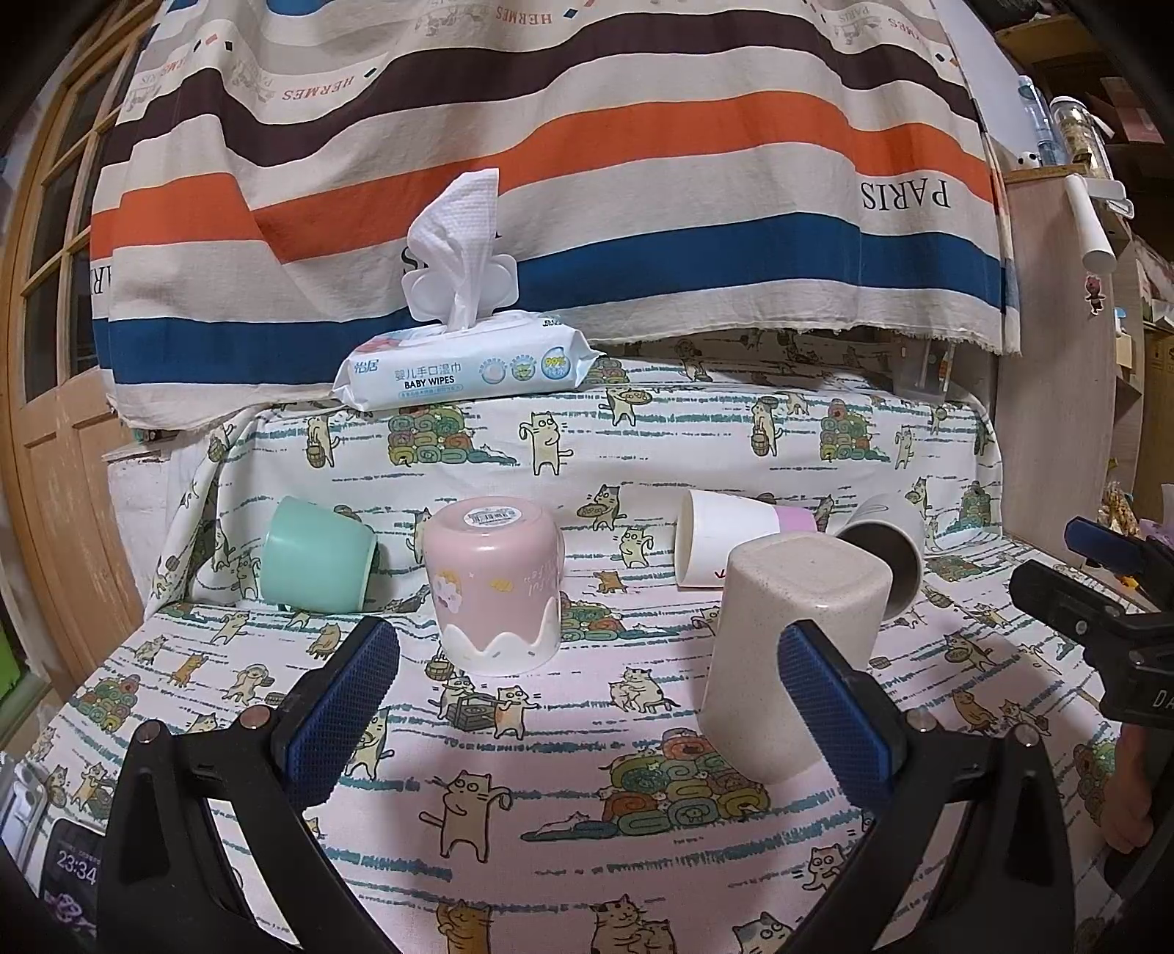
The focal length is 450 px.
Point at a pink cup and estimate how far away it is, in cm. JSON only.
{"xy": [491, 551], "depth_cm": 23.8}
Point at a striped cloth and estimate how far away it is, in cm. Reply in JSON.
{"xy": [703, 164], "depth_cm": 34.2}
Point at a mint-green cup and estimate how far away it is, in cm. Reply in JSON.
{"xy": [315, 558], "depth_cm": 30.4}
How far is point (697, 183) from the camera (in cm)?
35.1
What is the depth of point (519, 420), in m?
0.361
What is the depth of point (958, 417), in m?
0.425
